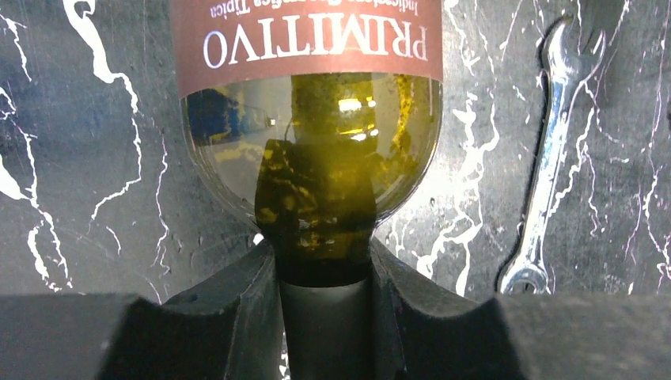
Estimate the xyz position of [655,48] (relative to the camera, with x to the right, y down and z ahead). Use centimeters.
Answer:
(18.9, -8.4, 19.7)

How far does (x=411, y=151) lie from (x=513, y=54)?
0.146m

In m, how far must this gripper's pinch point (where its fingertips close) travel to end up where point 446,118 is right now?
0.097

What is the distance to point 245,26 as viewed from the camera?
0.224 ft

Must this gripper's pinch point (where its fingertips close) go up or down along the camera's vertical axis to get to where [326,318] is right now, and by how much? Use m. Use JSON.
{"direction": "down", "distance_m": 0.017}

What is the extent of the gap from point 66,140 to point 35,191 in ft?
0.100

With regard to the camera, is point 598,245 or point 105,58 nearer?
point 105,58

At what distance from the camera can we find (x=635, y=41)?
194 millimetres

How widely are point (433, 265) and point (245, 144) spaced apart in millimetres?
167

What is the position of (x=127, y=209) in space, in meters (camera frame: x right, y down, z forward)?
(-0.103, 0.008, 0.174)

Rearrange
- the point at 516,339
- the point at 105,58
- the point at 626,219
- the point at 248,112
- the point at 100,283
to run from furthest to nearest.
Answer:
the point at 626,219 > the point at 100,283 > the point at 105,58 > the point at 248,112 > the point at 516,339

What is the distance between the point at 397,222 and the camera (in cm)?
19.9

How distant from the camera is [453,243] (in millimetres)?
208

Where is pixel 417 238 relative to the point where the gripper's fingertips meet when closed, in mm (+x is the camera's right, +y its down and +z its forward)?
(55, 9, 54)

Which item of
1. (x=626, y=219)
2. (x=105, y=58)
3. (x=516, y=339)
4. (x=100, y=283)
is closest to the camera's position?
(x=516, y=339)

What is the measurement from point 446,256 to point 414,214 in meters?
0.037

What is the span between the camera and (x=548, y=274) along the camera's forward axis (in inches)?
8.88

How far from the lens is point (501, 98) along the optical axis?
0.190 m

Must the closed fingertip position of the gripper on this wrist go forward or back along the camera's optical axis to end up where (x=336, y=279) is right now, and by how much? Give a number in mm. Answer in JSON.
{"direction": "back", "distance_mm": 54}

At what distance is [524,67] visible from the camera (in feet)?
0.615

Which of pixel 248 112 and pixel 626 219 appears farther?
pixel 626 219

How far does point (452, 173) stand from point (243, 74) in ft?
0.508

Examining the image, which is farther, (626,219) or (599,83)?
(626,219)

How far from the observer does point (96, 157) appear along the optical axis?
6.52 inches

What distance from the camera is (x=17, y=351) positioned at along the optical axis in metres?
0.030

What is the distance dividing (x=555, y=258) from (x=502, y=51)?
0.138 meters

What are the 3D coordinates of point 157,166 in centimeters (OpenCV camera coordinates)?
(-8.7, -1.3, 17.1)
